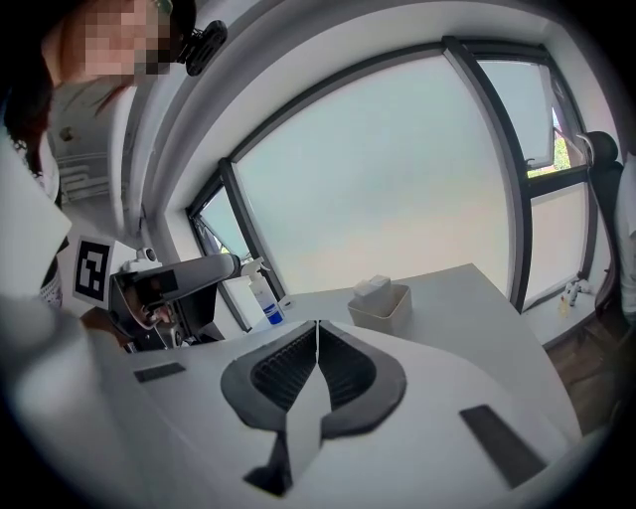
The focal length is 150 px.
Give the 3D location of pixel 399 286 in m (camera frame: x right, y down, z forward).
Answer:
(0.203, 0.087, 0.344)

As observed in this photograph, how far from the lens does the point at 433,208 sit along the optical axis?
62.8 cm

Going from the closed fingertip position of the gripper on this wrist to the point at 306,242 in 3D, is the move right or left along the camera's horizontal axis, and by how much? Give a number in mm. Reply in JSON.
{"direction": "left", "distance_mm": 72}

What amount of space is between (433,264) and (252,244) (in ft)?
3.813

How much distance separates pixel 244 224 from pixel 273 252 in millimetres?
294

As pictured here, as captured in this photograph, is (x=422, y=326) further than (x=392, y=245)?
No

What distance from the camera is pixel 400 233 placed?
0.733m

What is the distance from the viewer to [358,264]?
88.6cm

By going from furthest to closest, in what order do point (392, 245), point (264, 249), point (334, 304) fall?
point (264, 249) > point (392, 245) > point (334, 304)

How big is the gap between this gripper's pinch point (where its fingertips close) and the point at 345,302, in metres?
0.400

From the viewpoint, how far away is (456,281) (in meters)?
0.333

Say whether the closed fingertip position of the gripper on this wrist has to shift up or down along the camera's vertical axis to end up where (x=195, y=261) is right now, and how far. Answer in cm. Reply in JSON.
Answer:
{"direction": "up", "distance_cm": 4.4}

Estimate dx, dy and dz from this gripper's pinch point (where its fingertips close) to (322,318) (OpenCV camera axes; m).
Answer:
(0.019, 0.153, 0.335)

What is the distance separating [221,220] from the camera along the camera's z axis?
1.245 meters

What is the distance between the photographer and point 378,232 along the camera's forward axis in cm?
77.9

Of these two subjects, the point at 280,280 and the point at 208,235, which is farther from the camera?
the point at 208,235

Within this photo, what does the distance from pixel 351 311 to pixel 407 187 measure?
2.175ft

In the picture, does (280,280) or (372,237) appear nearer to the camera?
(372,237)

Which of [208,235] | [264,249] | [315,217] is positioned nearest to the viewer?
[315,217]

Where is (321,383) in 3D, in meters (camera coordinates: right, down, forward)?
(0.005, 0.259, 0.241)

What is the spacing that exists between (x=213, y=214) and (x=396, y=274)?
5.334 ft

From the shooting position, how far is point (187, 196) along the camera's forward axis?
44.07 inches

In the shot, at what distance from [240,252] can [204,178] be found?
28.67 inches

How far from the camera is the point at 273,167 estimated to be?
0.884 meters

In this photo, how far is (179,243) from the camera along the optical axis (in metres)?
1.233

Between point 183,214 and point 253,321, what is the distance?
145.4 cm

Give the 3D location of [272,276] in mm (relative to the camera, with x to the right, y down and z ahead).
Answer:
(-346, 186, 1095)
